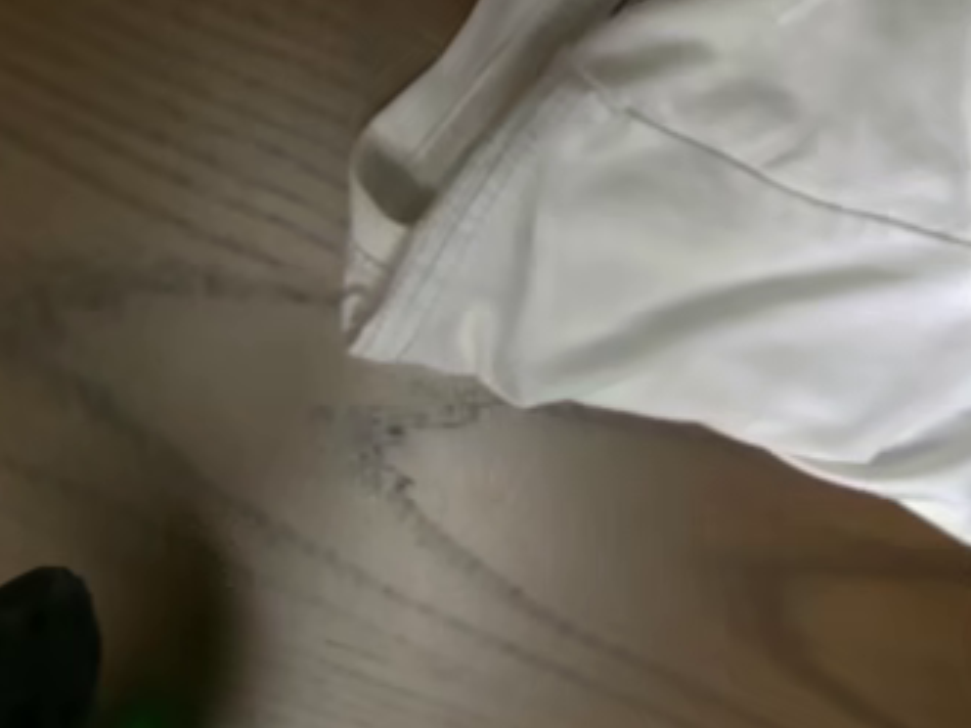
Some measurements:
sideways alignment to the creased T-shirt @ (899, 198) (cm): right by 7.4
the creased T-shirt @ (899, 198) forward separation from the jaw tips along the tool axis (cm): 11.4
